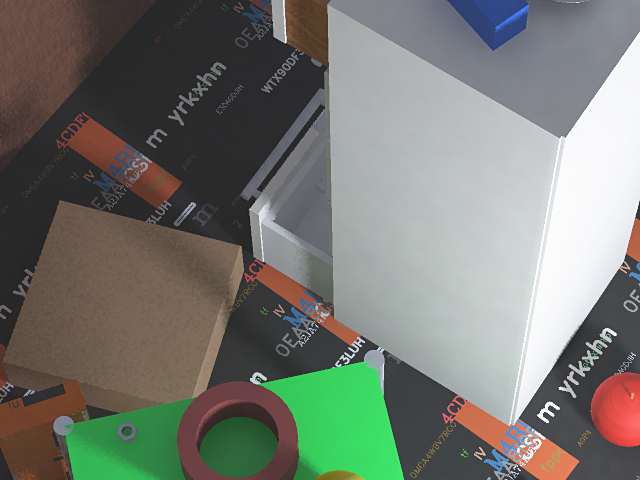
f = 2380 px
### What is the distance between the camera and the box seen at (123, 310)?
Approximately 2.5 m.

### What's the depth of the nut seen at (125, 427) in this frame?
Approximately 2.2 m.

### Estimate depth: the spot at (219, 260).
Approximately 2.5 m.

